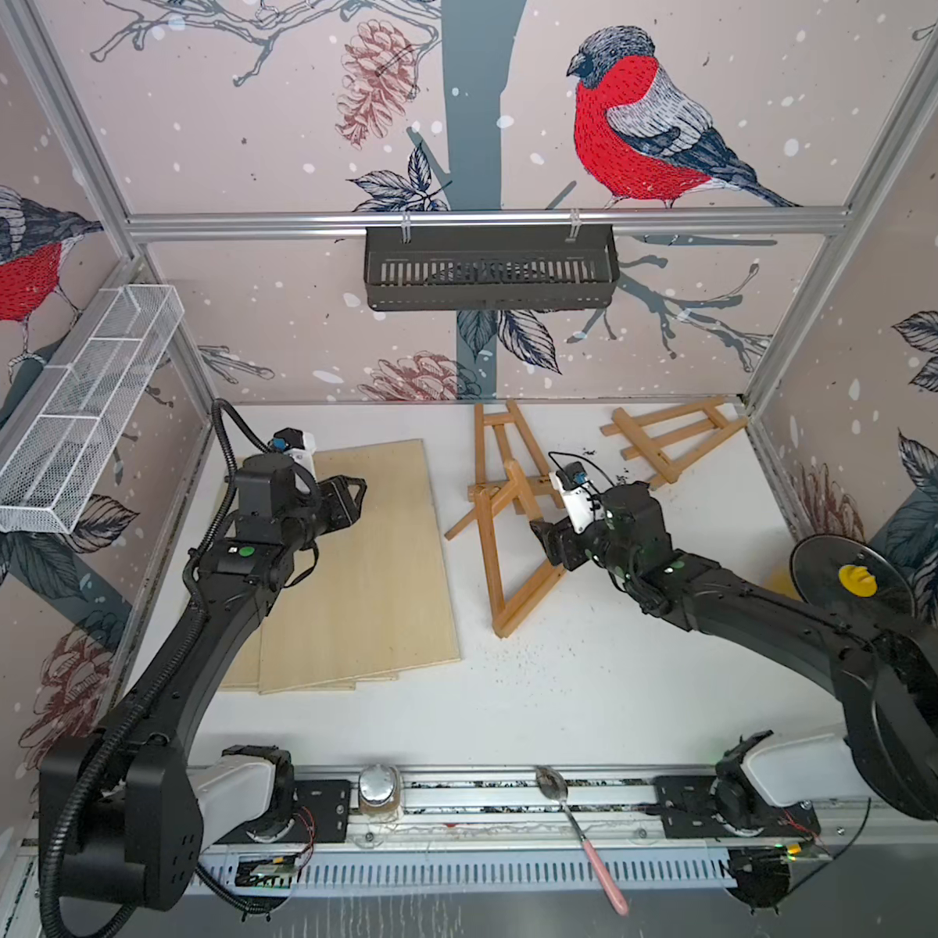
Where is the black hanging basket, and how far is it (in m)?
(436, 269), 1.077 m
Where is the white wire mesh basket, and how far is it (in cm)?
(47, 477), 72.0 cm
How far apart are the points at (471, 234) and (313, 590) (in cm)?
64.3
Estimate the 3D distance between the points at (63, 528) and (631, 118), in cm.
95.1
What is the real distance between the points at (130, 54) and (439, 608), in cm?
90.7
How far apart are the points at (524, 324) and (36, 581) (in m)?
0.910
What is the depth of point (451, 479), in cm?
107.6
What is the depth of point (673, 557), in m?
0.698
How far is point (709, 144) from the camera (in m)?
0.881
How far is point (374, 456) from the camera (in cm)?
111.6
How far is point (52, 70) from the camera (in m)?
0.762
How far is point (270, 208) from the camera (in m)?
0.952
